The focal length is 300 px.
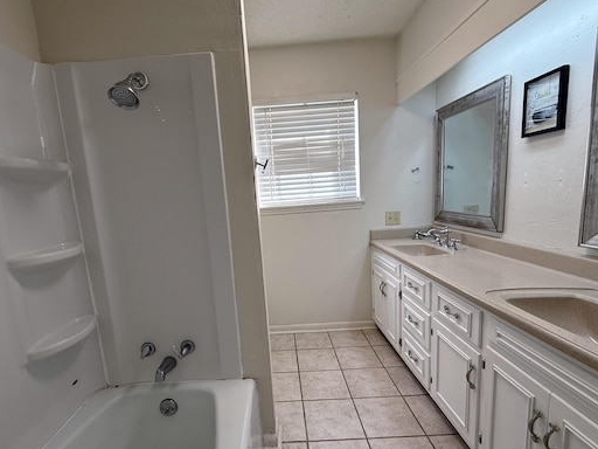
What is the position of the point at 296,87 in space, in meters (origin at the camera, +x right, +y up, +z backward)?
(-0.05, 1.18, -2.64)

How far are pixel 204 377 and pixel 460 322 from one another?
126cm

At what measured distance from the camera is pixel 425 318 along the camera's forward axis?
5.97ft

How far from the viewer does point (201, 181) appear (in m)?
1.29

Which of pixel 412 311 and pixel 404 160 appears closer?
pixel 412 311

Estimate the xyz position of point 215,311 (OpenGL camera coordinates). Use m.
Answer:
(-0.41, -0.42, -1.36)

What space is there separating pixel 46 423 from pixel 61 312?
1.34 feet

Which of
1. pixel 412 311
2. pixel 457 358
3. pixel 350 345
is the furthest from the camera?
pixel 350 345

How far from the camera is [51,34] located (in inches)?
47.9

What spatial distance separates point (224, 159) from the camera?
1308 mm

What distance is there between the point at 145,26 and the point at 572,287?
215cm

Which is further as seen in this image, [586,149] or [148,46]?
[586,149]

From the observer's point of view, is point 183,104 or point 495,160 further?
point 495,160

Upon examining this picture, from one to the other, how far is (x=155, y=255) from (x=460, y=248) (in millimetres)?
2105

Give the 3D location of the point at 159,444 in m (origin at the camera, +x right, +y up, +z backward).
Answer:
(-0.64, -1.01, -1.24)

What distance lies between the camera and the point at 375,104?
2.72 m

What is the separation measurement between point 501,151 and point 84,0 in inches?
93.8

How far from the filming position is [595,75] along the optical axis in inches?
57.3

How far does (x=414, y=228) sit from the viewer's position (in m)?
2.82

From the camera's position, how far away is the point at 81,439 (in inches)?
41.2

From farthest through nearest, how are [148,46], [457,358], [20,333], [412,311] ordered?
[412,311], [457,358], [148,46], [20,333]

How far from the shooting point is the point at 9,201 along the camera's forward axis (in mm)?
949

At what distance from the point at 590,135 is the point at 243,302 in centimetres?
177
